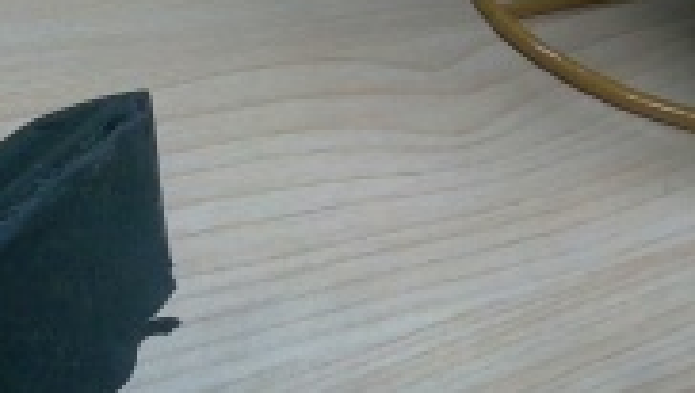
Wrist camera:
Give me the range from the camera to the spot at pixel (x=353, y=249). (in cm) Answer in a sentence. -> The depth is 17.6 cm.
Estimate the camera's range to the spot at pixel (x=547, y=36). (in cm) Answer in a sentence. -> It's roughly 23.0 cm from the lens.
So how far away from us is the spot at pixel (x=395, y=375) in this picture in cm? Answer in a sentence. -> The spot at pixel (x=395, y=375) sits about 15.6 cm away.
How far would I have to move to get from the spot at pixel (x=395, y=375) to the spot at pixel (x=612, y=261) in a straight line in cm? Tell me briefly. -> Roughly 5.4 cm.
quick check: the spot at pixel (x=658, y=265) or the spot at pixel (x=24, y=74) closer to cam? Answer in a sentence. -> The spot at pixel (x=658, y=265) is closer to the camera.
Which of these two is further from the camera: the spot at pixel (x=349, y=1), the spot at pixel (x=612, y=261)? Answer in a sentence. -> It would be the spot at pixel (x=349, y=1).
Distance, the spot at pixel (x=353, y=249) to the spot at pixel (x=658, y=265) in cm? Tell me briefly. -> 6.5 cm
